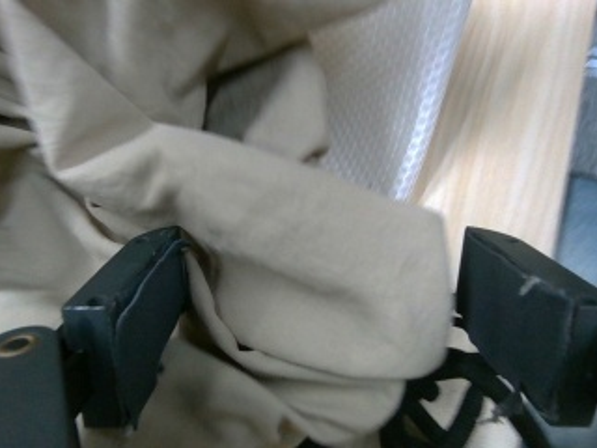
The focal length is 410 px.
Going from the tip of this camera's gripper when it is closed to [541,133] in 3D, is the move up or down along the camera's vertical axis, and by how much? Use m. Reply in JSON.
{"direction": "up", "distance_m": 0.045}

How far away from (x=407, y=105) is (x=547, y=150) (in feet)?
0.20

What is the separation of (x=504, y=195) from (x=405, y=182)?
38mm

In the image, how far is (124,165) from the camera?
0.290 feet

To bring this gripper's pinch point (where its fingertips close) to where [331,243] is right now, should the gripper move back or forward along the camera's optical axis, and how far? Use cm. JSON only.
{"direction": "back", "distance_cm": 2.9}

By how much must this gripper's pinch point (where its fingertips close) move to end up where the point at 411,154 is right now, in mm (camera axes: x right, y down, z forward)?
(40, -37, 57)

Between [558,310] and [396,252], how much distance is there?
0.03 metres

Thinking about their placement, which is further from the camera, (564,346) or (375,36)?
(375,36)

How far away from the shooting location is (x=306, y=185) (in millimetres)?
86

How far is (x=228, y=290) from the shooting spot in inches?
3.83

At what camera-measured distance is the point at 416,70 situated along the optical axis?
0.19m

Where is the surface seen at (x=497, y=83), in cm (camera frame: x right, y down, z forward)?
(9.0, -6.4, 18.5)

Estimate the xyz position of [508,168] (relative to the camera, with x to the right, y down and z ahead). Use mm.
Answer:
(85, -22, 165)

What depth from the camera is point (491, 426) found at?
0.367 ft

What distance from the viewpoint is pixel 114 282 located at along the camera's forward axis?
0.07 meters

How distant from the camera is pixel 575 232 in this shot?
0.20 m

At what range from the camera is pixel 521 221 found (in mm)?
154

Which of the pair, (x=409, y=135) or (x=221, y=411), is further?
(x=409, y=135)

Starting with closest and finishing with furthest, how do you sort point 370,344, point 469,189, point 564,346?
point 564,346, point 370,344, point 469,189

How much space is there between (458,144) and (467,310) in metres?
0.10

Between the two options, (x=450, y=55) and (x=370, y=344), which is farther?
(x=450, y=55)

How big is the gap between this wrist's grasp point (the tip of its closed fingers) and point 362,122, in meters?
0.09

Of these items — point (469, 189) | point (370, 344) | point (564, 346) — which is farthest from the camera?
point (469, 189)

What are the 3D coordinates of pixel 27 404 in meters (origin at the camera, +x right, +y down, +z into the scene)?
(-0.033, 0.022, 0.049)

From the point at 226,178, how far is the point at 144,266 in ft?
0.08

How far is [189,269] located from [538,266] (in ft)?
0.24

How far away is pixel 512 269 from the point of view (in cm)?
7.6
